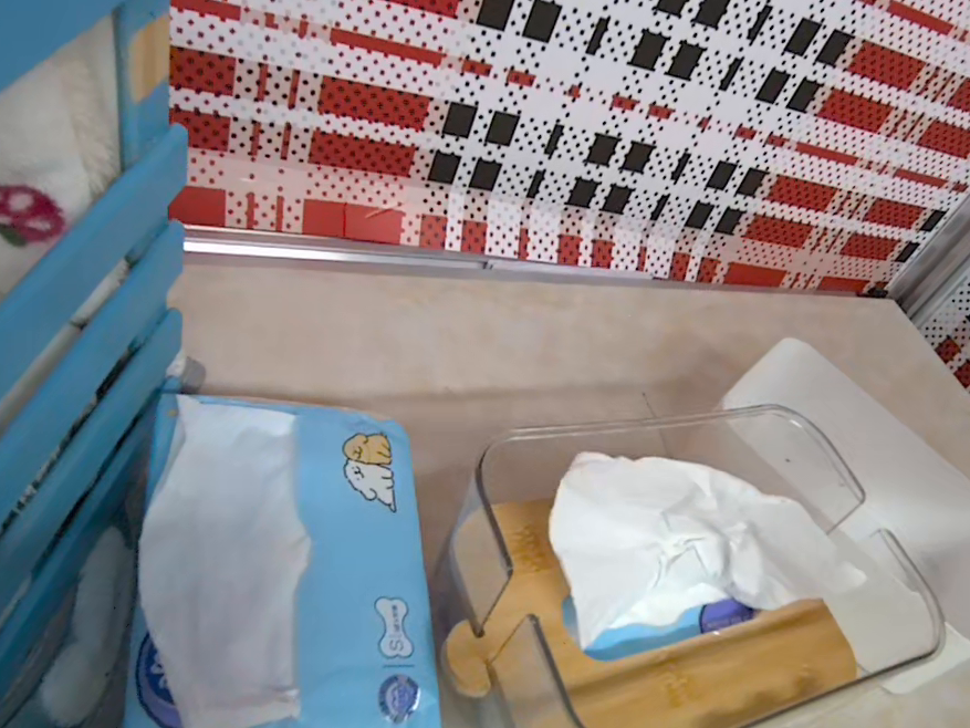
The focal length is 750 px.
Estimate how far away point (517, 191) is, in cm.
54.1
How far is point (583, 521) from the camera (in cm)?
29.8
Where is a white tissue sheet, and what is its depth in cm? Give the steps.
Pixel: (225, 538)
Opposite edges: (139, 563), (302, 574)
Apparent span = sqrt((302 - 139)^2 + (574 - 563)^2) = 163 px
Actual span ≈ 5.2 cm
Distance = focal length * actual span / apparent span = 750 * 5.2 / 163 = 23.9 cm
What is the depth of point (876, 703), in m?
0.409
